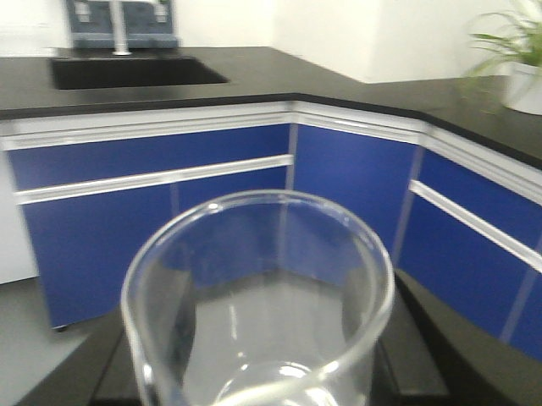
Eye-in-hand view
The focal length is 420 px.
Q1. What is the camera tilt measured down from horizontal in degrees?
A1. ~30°.

